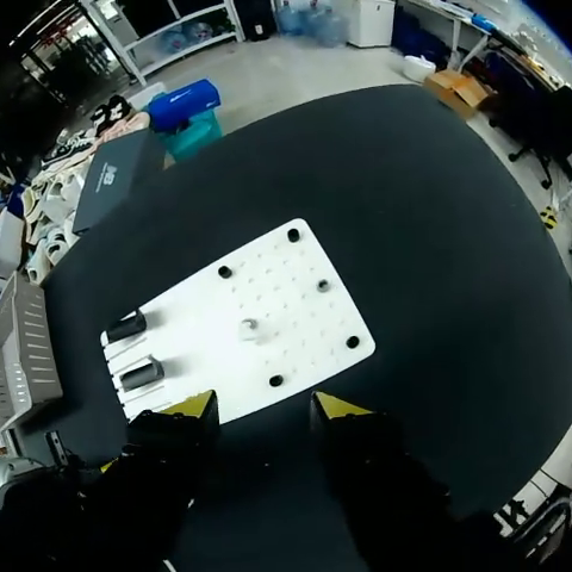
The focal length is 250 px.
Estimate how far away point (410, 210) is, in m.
0.244
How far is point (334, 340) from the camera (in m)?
0.230
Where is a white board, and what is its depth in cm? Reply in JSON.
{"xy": [283, 299], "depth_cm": 24.6}
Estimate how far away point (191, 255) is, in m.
0.286
